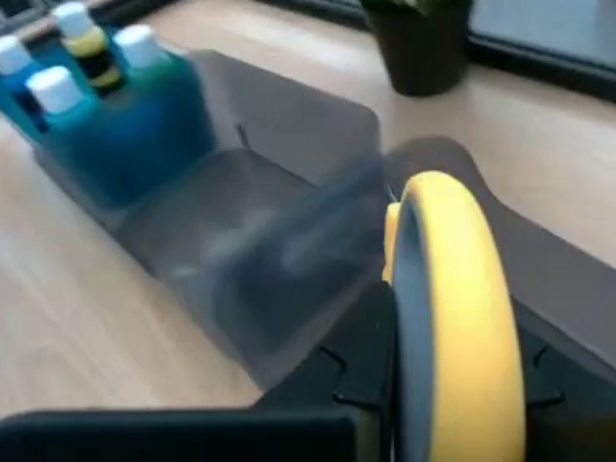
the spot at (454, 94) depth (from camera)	406mm
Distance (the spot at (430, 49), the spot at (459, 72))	42mm
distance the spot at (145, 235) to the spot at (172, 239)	25mm
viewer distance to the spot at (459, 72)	406mm
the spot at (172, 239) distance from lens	377mm
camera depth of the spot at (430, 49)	378mm
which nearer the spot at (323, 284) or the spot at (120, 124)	the spot at (323, 284)
